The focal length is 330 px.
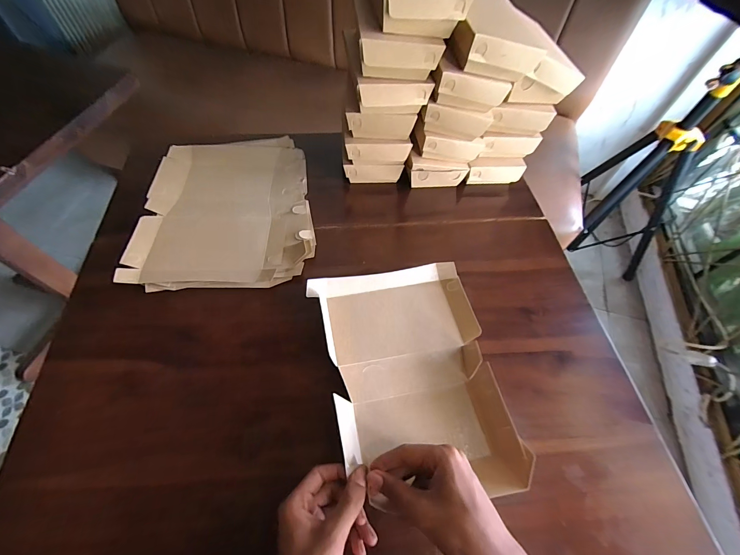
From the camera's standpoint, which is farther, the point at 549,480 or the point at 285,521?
the point at 549,480

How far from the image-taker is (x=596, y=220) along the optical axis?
124.9cm

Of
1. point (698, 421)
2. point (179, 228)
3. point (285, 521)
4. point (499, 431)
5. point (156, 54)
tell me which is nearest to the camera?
point (285, 521)

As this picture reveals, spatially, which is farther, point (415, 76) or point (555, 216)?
point (555, 216)

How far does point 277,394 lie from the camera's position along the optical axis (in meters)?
0.43

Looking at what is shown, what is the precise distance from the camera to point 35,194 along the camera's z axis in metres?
1.39

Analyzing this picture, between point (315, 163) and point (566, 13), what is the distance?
1.04m

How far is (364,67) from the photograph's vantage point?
0.45m

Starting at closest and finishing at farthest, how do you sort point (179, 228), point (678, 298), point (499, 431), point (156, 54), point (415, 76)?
point (499, 431), point (415, 76), point (179, 228), point (678, 298), point (156, 54)

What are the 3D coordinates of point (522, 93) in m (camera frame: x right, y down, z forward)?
(0.245, -0.295, 0.535)

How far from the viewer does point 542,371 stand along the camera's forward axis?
470 millimetres

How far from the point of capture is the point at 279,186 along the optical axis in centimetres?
62.6

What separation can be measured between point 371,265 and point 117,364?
38.1 cm

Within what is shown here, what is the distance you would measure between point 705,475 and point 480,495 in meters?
1.27

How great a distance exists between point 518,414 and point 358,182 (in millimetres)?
471

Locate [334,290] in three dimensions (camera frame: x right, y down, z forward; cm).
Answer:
(-5.3, 1.9, 50.4)

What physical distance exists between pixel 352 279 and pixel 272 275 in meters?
0.12

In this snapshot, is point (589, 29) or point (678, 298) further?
point (678, 298)

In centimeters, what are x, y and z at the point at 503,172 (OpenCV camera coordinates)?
(25.3, -20.0, 63.4)

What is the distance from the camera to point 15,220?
133.0 cm

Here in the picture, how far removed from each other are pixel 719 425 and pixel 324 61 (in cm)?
184.9

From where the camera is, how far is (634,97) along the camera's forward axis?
4.469ft

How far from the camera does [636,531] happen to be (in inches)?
14.86
